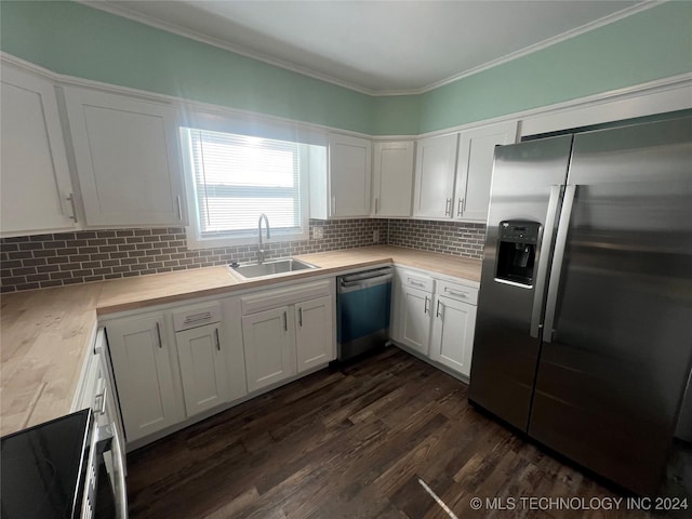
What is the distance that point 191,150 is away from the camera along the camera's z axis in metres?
2.12

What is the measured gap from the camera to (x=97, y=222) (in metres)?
1.59

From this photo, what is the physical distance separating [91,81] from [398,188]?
7.81ft

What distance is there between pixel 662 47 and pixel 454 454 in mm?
2580

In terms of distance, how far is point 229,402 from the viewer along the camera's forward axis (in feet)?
6.63

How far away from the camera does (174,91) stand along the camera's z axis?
1.83m

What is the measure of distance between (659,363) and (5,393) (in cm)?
247

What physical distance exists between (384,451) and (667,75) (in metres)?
2.66

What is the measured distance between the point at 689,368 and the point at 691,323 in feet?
0.67

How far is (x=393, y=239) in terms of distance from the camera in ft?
11.4

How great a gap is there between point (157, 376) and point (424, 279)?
6.73 ft

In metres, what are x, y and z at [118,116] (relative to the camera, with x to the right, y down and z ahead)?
(-1.30, -0.82, 1.58)

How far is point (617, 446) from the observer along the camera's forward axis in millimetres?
1421

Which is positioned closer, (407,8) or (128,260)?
(407,8)

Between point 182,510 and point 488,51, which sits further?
point 488,51

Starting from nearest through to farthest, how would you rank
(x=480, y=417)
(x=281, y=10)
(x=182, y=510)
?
(x=182, y=510) → (x=281, y=10) → (x=480, y=417)

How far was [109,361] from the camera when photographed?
1.49 m

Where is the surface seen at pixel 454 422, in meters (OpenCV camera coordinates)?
(0.76, 1.13, 1.93)

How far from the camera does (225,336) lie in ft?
6.18

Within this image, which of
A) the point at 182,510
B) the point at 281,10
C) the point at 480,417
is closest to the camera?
the point at 182,510

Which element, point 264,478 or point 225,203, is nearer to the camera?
point 264,478

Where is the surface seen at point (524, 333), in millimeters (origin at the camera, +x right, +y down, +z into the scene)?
(1082, 448, 1679)

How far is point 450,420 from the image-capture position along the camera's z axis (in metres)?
1.95
